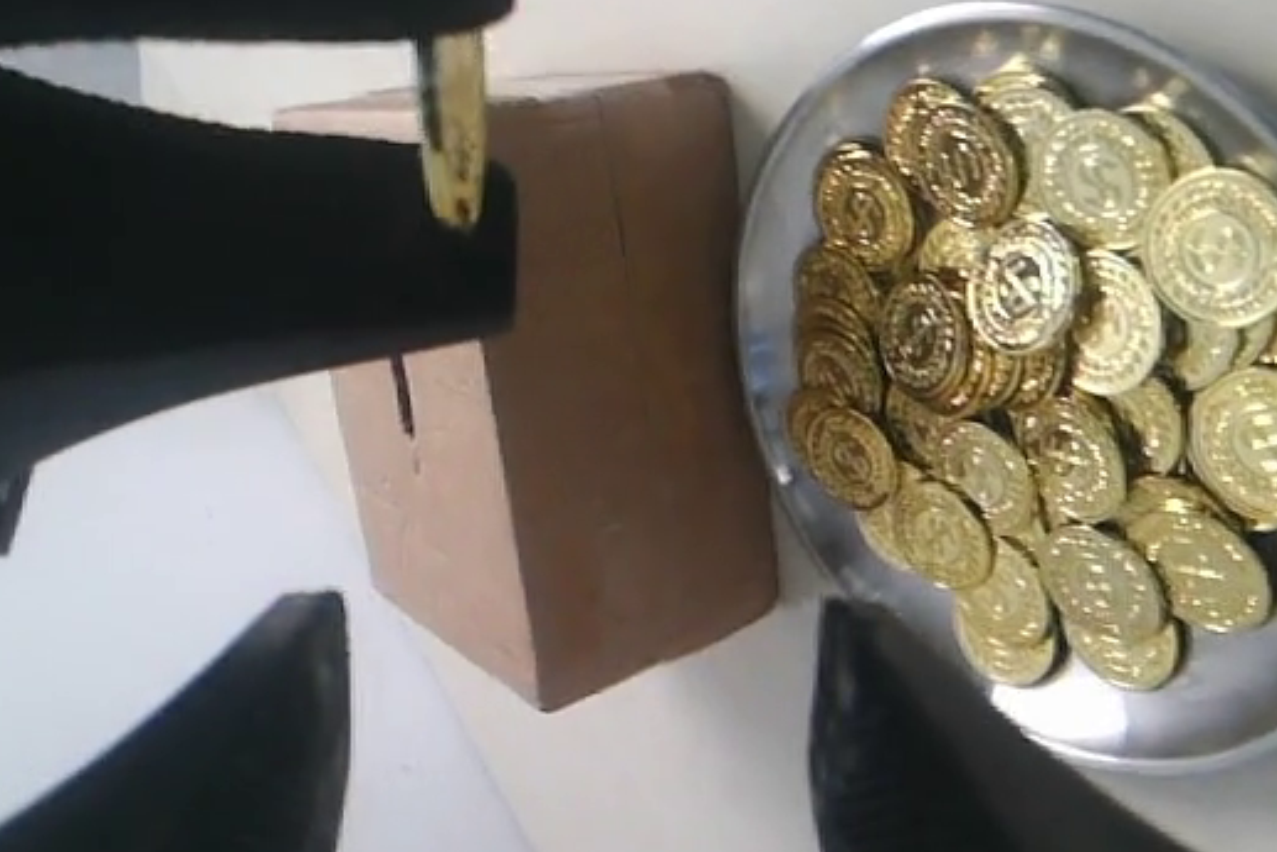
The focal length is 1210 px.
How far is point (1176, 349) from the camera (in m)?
0.282
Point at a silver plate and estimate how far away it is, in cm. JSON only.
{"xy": [1246, 692], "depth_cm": 29.0}
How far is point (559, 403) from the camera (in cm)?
37.3
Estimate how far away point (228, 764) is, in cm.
8.3
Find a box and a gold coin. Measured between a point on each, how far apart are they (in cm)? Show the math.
Box: pixel (561, 482), depth ≈ 37.9 cm
Gold coin: pixel (1223, 253), depth ≈ 26.3 cm
Offset in the image plane ≈ 15.6 cm
Depth offset = 37.9 - 26.3 = 11.6 cm
Distance = √(offset in the image plane² + depth offset²) = √(15.6² + 11.6²) = 19.4 cm
